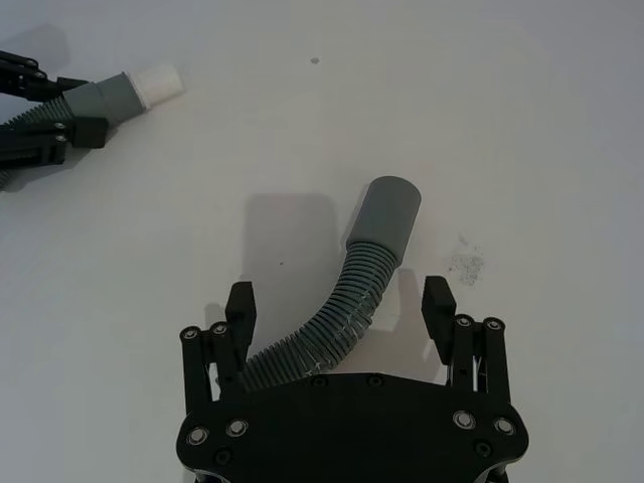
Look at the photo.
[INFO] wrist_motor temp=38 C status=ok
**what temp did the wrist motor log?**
The wrist motor logged 38 C.

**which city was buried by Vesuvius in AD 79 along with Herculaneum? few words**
Pompeii, in Roman Italy

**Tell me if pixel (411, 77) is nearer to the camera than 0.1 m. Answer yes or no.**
No.

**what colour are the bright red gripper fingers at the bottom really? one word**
Black

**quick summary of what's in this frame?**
A black two-finger gripper is over a ribbed grey hose on a pale surface, with another gripper holding a similar white-tipped hose at the upper left.

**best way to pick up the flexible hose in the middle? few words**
Grip the smooth end gently

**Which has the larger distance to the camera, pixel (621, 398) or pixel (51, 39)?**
Pixel (51, 39).

